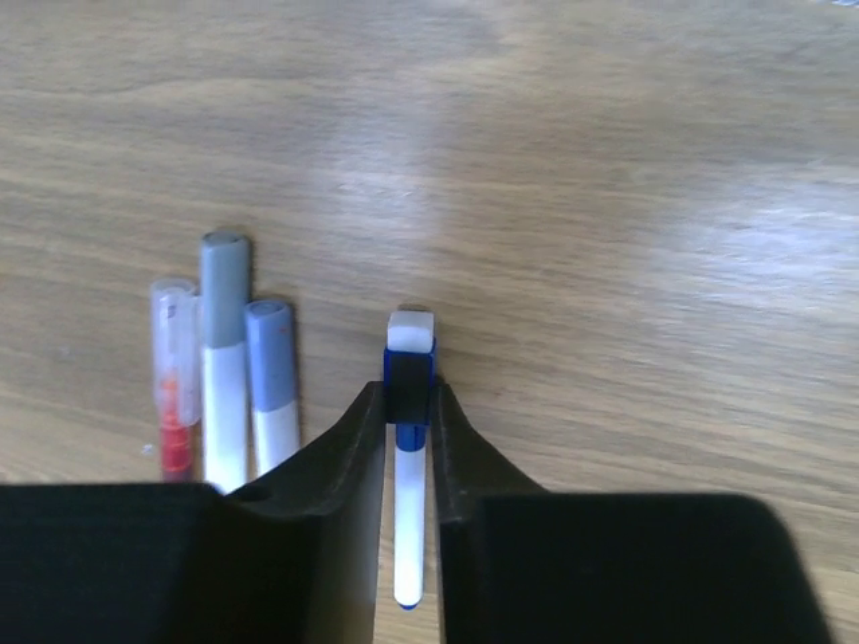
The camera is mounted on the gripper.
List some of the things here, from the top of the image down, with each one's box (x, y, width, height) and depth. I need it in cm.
- red pen with clear cap: [150, 278, 51, 204], 14.4 cm
- blue and white marker: [387, 311, 48, 298], 13.4 cm

